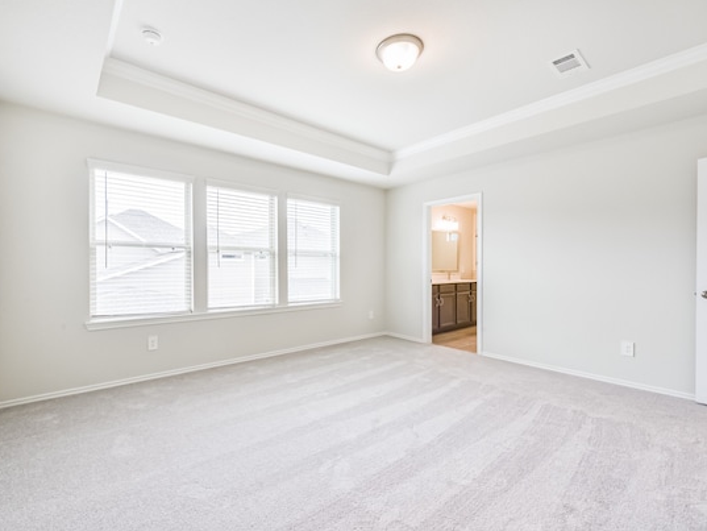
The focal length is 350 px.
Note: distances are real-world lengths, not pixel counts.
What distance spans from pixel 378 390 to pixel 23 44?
11.4 feet

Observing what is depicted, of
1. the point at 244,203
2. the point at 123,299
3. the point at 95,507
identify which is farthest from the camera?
the point at 244,203

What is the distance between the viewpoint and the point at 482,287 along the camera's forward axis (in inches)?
180

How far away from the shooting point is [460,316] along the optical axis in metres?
6.36

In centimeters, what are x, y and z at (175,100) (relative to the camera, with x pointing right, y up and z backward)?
(-153, 141, -299)

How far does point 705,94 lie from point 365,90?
2523mm

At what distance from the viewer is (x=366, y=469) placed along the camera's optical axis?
1.98 metres

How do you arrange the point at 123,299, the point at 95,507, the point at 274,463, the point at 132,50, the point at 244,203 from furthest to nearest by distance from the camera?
the point at 244,203 → the point at 123,299 → the point at 132,50 → the point at 274,463 → the point at 95,507

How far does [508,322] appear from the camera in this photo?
171 inches

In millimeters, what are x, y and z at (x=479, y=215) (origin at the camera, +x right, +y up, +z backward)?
(1589, 629, -4536)

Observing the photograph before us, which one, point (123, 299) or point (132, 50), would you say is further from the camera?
point (123, 299)

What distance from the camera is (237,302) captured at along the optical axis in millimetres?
4088

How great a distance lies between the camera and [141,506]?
5.37 ft

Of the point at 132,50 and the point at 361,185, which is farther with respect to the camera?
the point at 361,185

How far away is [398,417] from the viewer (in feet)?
8.75

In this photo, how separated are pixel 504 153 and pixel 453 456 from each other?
3206 mm

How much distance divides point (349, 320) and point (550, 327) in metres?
2.59

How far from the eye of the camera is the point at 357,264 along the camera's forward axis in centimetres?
542

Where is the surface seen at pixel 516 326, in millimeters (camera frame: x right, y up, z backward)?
(1919, -716, -4263)

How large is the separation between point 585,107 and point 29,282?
4.93 m

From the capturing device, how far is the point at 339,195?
16.8ft

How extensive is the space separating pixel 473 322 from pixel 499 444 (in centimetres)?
469

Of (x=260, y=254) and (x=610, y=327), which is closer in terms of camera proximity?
(x=610, y=327)
